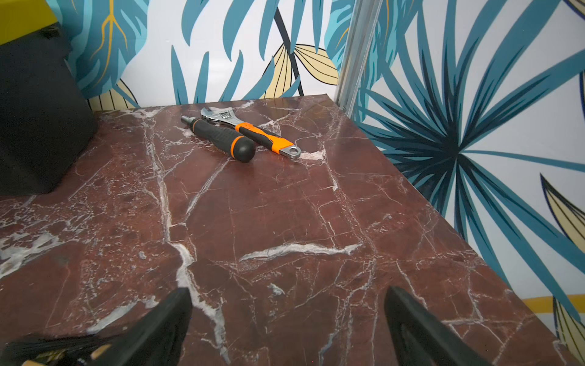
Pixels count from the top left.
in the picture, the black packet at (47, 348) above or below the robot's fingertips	below
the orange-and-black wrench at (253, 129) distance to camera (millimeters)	337
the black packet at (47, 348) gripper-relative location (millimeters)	left by 169, down by 75, forward by 16
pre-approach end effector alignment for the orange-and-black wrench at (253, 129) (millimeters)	left by 59, up by 6
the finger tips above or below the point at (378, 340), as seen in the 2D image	above
